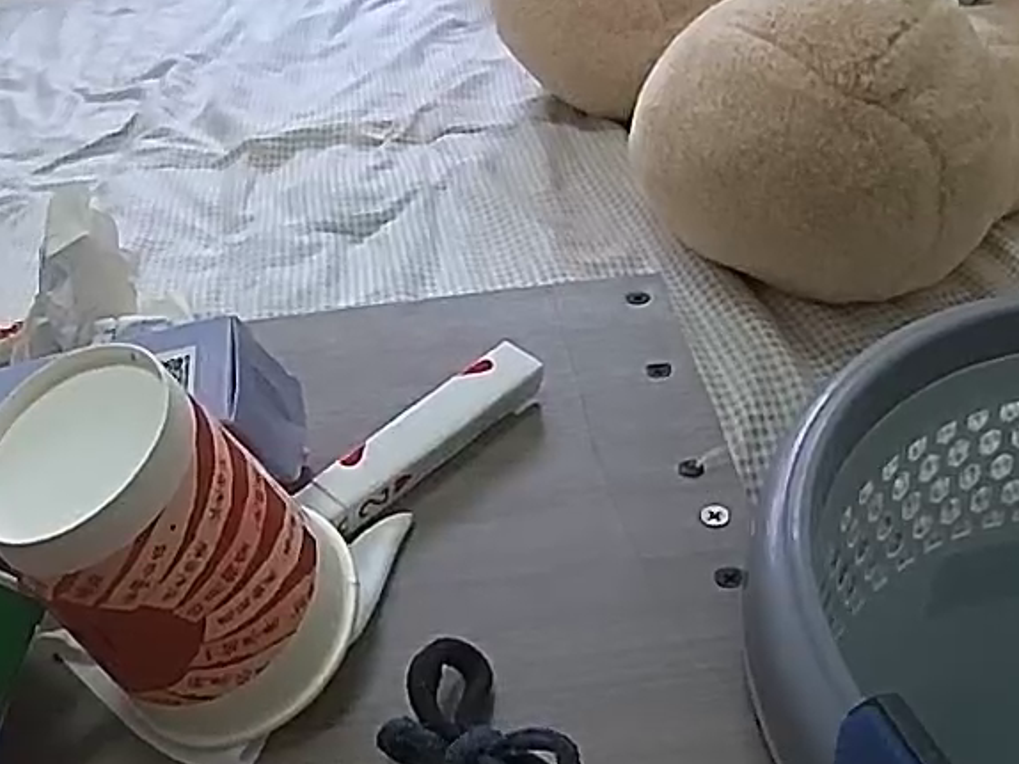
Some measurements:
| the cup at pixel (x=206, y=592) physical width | 56 millimeters. |
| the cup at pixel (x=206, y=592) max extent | 101 millimeters. |
